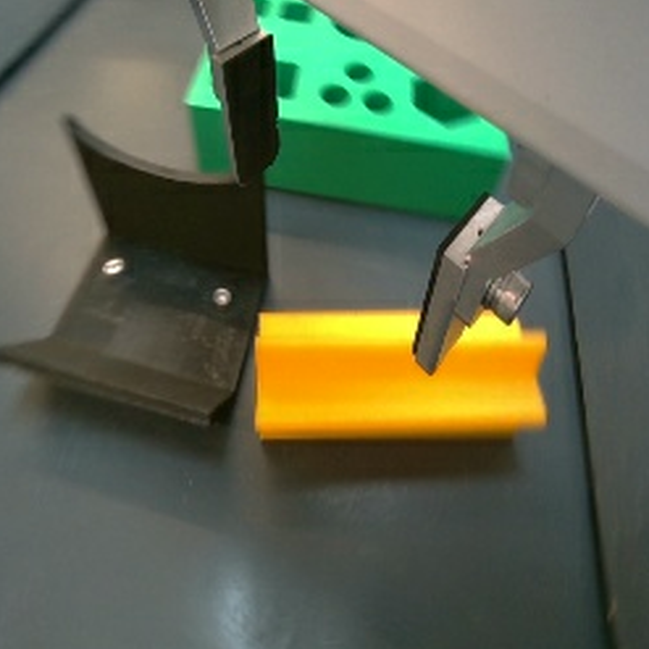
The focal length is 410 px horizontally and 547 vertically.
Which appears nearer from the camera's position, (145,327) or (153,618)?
(153,618)

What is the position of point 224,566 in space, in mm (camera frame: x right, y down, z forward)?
(-50, 91, 204)

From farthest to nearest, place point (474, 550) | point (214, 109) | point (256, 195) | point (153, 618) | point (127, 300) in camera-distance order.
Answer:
point (214, 109), point (127, 300), point (256, 195), point (474, 550), point (153, 618)

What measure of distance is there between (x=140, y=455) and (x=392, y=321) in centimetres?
15.2

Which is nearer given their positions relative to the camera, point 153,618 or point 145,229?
point 153,618

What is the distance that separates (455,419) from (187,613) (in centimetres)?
14.9

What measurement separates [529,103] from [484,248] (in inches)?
1.98

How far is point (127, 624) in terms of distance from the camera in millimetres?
190

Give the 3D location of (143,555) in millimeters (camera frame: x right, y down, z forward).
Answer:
(-91, 87, 203)

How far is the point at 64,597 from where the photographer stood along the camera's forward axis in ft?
0.632

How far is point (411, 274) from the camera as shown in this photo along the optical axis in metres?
0.296

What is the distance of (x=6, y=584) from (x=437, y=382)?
225 mm

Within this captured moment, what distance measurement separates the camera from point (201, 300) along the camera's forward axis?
0.869ft

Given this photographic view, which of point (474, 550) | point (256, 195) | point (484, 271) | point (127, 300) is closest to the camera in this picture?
point (484, 271)

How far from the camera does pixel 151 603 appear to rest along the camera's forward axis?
19.5 cm

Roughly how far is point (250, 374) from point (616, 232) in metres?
0.257

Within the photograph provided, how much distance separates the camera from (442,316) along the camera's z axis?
134 millimetres

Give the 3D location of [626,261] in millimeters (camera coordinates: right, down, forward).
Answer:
(197, -31, 268)

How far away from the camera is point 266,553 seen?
208 mm

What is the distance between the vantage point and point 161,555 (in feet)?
0.669

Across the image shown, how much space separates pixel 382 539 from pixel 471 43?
0.192 m

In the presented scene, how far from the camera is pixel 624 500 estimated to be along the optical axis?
0.705 feet

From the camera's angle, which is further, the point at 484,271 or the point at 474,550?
the point at 474,550
